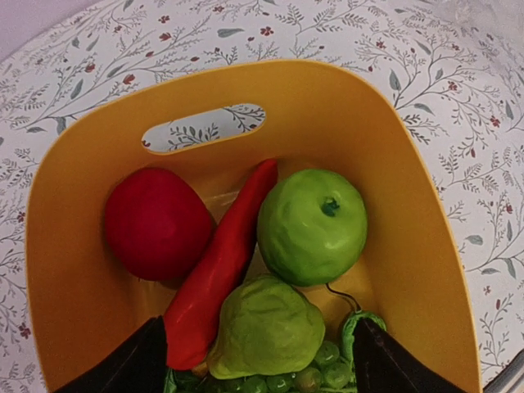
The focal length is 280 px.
(1) Suppose the green apple is centered in the frame; which way should the camera turn to center the red fruit at x=159, y=224 instead, right or left?
A. left
B. right
Solution: A
(2) If a caption for this image read 'the red chili at x=191, y=317 is on the right, the green apple is on the left', would the caption contain an error?
A. yes
B. no
Solution: A
(3) Suppose a hand presses on the camera-view right side of the red fruit at x=159, y=224 and shoves it sideways; will the red fruit at x=159, y=224 go away from the gripper or toward the gripper?
A. away from the gripper
B. toward the gripper
Solution: A
